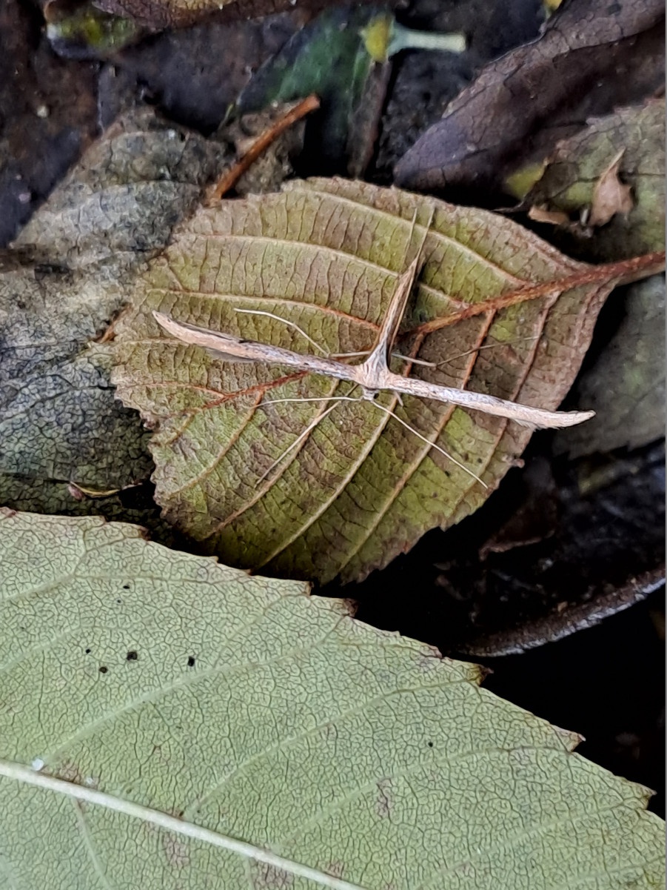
<question>open gripper how much for the dried brown leaf @ (341, 311)? Answer in inches. Number only.</question>
<answer>0.8</answer>
<question>Find the distance between the dried brown leaf @ (341, 311) and the camera. Answer in inches. Number only.</question>
<answer>2.5</answer>
<question>The dried brown leaf @ (341, 311) and the thin stick @ (260, 147): distance? Answer in inches. Number only.</question>
<answer>0.4</answer>
